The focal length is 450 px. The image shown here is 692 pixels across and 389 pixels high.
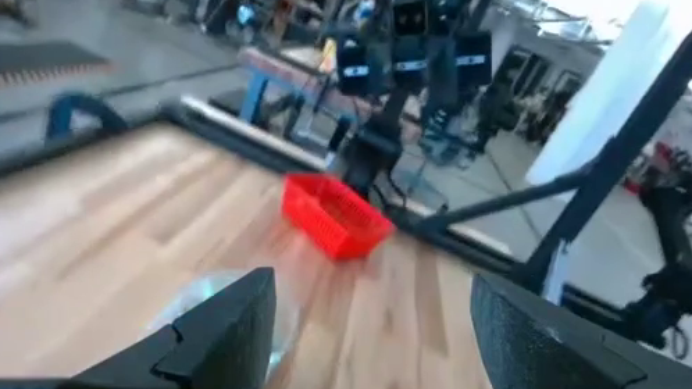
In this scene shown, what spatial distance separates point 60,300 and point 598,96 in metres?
4.26

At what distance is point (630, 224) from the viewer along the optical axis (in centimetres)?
465.2

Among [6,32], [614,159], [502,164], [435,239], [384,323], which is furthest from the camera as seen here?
[502,164]

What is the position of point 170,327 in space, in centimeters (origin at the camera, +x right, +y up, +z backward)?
(-2.9, -2.2, -7.2)

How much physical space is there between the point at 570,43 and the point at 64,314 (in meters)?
4.56

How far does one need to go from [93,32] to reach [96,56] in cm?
58.0

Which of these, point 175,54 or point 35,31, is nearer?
point 35,31

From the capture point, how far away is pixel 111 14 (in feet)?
14.57

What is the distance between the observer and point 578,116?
390.4cm

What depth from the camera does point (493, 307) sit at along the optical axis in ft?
0.33

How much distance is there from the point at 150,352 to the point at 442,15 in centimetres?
60.7

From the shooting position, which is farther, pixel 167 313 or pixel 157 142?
pixel 157 142

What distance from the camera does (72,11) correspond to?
13.162 feet

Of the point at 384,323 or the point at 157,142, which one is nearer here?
the point at 384,323

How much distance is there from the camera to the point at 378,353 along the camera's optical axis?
486mm

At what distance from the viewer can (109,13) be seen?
4.44 meters

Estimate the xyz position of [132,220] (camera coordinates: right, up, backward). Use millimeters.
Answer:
(-249, -30, -518)

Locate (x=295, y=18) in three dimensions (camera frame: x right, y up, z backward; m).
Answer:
(-0.512, 1.760, -4.594)

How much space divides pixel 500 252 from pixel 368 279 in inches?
14.42

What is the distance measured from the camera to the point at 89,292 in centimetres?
39.9

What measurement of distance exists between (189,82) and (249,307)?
3885mm

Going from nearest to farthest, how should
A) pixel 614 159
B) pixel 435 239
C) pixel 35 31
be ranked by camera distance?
pixel 614 159 < pixel 435 239 < pixel 35 31

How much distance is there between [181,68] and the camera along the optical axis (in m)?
3.83
